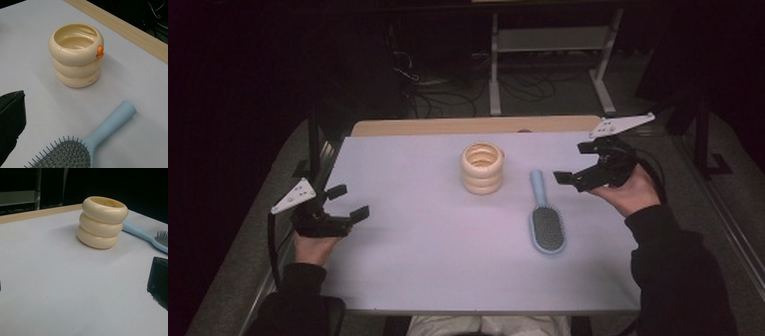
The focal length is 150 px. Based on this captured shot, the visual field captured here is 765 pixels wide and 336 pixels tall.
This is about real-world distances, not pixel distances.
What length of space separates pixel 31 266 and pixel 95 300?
0.408ft

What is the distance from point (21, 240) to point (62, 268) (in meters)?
0.122

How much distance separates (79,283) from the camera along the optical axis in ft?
0.855

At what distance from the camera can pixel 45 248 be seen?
32.2cm

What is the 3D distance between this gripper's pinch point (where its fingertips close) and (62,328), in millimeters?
117

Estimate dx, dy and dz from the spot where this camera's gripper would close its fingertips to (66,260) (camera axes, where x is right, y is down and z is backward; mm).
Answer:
(-27, 10, -189)

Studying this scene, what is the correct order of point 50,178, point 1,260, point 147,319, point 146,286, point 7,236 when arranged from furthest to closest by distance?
point 50,178
point 7,236
point 146,286
point 1,260
point 147,319

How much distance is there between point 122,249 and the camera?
393 mm

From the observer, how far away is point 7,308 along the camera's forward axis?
0.187m

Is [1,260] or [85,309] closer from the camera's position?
[85,309]

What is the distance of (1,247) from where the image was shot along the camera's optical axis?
0.287 metres

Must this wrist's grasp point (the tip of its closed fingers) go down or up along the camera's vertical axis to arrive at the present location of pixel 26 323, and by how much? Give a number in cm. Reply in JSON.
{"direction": "down", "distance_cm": 8.2}

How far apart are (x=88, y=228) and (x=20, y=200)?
5.318 feet

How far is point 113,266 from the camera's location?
12.71 inches

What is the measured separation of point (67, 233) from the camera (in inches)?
15.68

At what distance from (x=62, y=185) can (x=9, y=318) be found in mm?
2472

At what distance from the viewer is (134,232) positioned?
0.473 metres

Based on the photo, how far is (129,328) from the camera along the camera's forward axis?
21.4 cm

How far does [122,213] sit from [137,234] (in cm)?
16.2

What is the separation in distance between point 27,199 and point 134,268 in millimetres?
1734

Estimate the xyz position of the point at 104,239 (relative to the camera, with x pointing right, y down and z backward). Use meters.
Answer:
(0.044, -0.029, -0.350)

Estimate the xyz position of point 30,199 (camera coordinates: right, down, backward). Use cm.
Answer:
(-64.7, -64.2, -176.2)

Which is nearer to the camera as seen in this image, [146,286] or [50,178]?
[146,286]

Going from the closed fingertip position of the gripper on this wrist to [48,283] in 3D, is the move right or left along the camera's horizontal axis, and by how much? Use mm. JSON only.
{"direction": "left", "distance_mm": 49}

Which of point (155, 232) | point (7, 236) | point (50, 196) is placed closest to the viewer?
point (7, 236)

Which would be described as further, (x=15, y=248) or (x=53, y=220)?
(x=53, y=220)

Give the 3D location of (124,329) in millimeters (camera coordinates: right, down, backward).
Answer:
(52, 103, -211)
